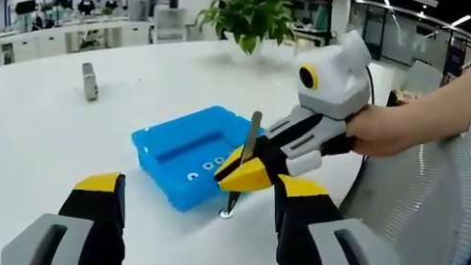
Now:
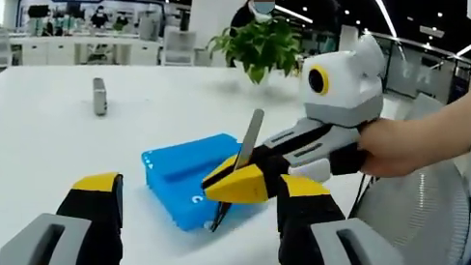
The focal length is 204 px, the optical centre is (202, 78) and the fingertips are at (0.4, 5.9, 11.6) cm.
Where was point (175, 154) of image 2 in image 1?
[167, 131]
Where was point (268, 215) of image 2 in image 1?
[266, 192]
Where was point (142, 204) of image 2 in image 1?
[137, 186]
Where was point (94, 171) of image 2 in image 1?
[94, 168]
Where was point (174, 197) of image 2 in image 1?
[169, 177]
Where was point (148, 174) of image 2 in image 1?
[141, 156]
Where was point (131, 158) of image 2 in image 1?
[125, 139]
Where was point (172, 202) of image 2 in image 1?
[167, 183]
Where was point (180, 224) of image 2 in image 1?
[176, 205]
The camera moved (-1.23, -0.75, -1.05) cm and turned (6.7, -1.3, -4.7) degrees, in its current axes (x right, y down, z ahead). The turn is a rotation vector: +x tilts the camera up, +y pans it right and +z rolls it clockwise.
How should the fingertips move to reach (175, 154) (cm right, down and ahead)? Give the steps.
In image 1: (167, 131)
Lens distortion: too large to triangulate
Estimated depth ≈ 29.2 cm
Right of the camera ≈ -4.2 cm
Down from the camera ≈ 11.5 cm
From the fingertips = (right, down, depth) − fingertips = (-4.2, 11.5, 29.2) − (0.4, 5.9, 11.6) = (-4.6, 5.6, 17.6) cm
Is that point where the fingertips would close? no
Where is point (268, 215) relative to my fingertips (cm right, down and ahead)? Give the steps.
In image 1: (266, 192)
Lens distortion: too large to triangulate
Estimated depth ≈ 22.6 cm
Right of the camera ≈ 9.2 cm
Down from the camera ≈ 19.0 cm
From the fingertips = (right, down, depth) − fingertips = (9.2, 19.0, 22.6) − (0.4, 5.9, 11.6) = (8.8, 13.1, 11.0) cm
Is that point where the fingertips would close? no
